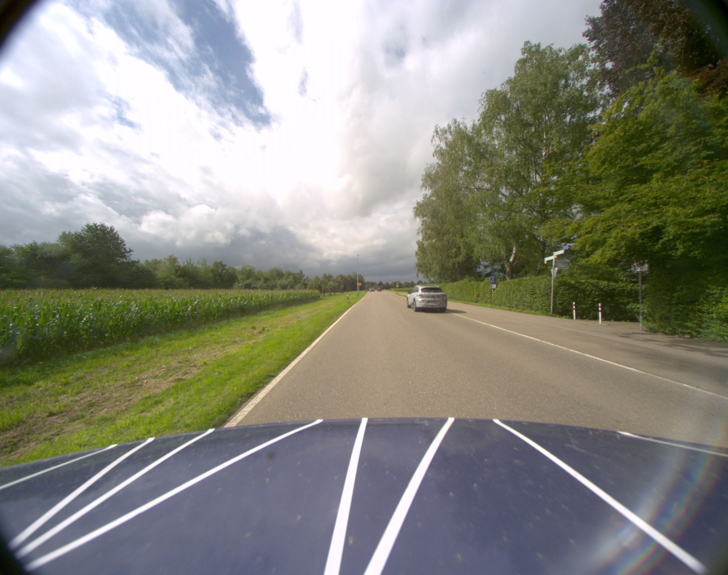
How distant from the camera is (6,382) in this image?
17.7 feet

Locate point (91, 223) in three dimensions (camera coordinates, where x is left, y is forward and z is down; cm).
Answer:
(4719, 4396, -1145)

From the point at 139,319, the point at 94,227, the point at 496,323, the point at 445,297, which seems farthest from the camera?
the point at 94,227

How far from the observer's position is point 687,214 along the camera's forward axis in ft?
21.0

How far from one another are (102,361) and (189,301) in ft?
18.7

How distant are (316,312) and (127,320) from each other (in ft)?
39.6

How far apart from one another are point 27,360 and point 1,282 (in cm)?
4857

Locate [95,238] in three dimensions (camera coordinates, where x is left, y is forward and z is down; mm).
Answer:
(46757, 44192, -8923)

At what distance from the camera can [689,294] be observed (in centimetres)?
812

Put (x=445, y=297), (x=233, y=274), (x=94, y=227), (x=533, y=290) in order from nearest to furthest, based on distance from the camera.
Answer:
(x=445, y=297) < (x=533, y=290) < (x=94, y=227) < (x=233, y=274)

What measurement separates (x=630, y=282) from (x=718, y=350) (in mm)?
10616

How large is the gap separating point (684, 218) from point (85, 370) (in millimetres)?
15166

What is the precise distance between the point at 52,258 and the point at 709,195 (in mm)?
68167

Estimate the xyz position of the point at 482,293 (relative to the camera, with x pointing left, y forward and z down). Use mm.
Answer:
(-11089, 24132, 285)

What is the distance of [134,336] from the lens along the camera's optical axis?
933 cm

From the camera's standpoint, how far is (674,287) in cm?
850

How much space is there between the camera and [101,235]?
145 ft

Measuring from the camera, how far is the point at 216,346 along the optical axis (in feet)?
29.5

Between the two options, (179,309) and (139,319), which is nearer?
(139,319)

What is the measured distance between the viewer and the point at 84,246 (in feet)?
137

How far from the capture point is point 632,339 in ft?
27.8

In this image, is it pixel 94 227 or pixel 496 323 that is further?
pixel 94 227

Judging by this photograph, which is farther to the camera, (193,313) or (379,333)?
(193,313)
